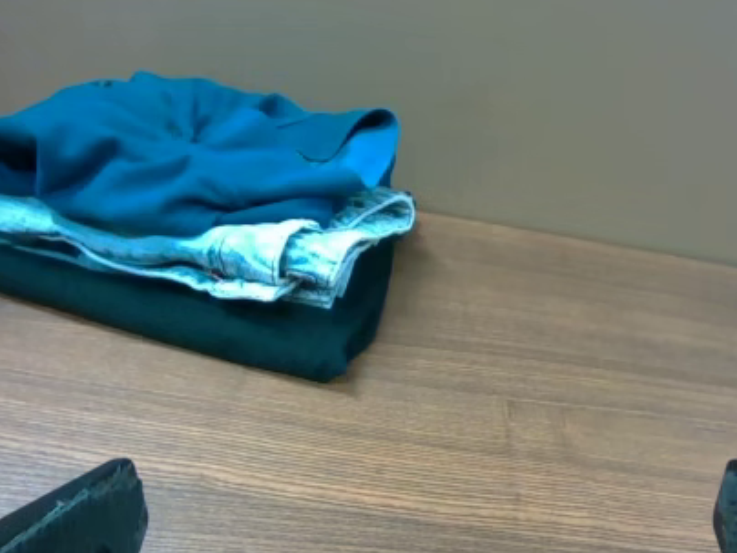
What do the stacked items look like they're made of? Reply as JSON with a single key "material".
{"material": "fabric"}
From this vantage point, how far off is the point at [535, 146]?
577 mm
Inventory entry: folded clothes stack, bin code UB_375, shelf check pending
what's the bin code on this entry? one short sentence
The bin code is UB_375.
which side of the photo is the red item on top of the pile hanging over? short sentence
The item on top of the pile is blue, not red.
How far would I have to move to get from the blue garment at [161, 152] to the point at [312, 88] in a straight line?
212 mm
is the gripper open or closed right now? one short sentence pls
The gripper is open.
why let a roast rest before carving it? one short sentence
Resting helps the meat hold on to its juices when it's cut.
distance camera the blue garment at [161, 152]
410 mm
